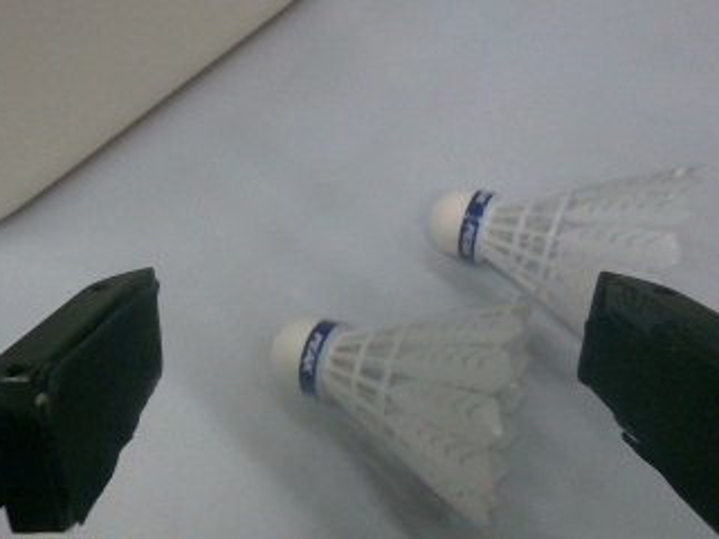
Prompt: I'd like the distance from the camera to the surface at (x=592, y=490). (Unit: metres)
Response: Maybe 0.158 metres.

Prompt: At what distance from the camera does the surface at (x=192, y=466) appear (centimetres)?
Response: Roughly 16.0 centimetres from the viewpoint.

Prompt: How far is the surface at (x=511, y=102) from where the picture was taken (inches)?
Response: The depth is 9.1 inches.

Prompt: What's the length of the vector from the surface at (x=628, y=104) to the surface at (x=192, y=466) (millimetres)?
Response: approx 236 millimetres

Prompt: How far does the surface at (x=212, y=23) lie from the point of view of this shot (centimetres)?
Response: Close to 21.7 centimetres.

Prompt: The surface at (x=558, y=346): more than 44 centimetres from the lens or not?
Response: No.

